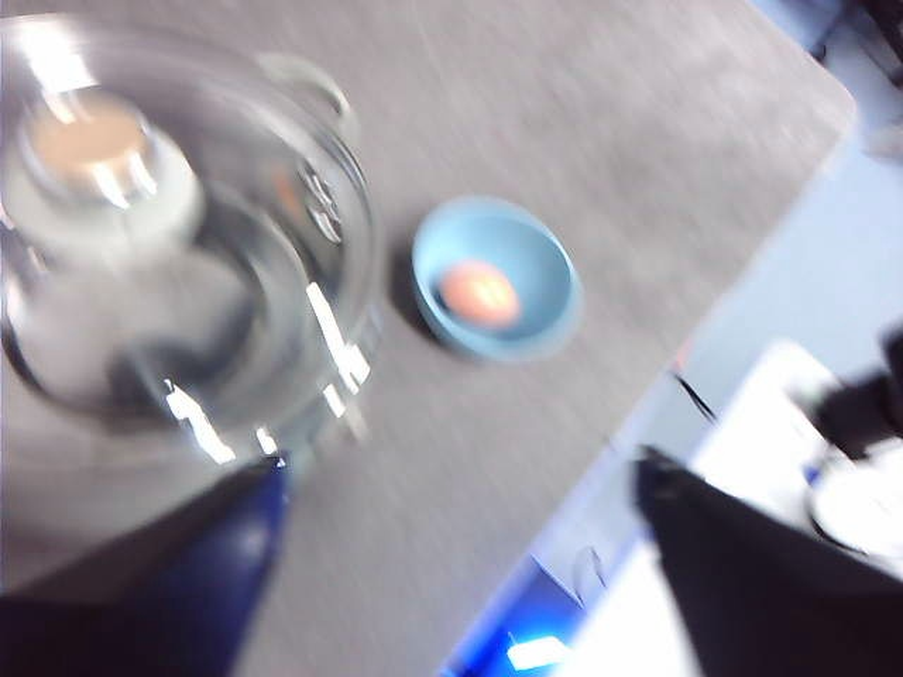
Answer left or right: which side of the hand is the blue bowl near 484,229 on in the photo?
right

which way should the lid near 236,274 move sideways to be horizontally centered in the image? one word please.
right

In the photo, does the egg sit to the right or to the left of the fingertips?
right

